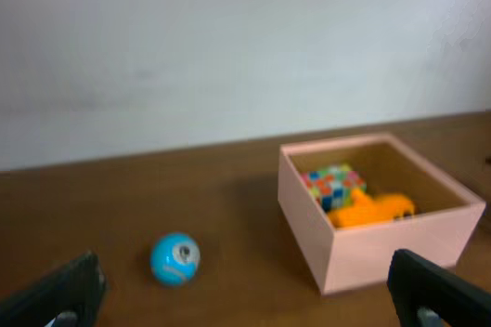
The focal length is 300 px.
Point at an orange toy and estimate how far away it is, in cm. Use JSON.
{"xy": [391, 207], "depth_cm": 38.4}
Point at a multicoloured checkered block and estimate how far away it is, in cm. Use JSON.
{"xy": [331, 182], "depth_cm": 44.7}
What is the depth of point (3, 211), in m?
0.498
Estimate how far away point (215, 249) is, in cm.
41.9
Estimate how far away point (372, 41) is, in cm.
64.3
